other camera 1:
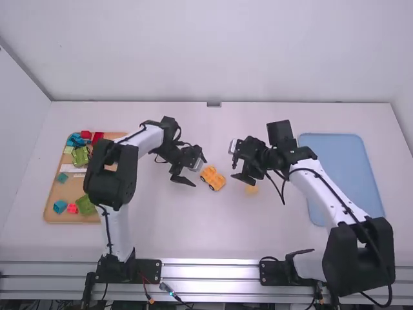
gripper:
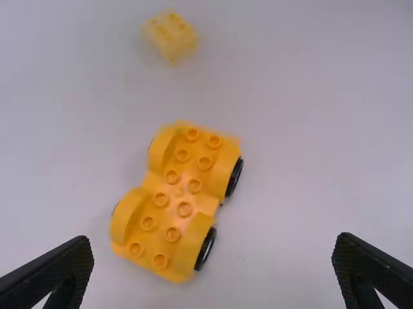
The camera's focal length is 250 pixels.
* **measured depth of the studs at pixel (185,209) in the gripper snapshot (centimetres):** 15.6
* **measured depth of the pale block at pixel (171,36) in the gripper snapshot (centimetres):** 21.4
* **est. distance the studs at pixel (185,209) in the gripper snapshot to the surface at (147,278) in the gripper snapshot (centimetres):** 5.2
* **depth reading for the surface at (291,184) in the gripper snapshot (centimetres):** 17.8
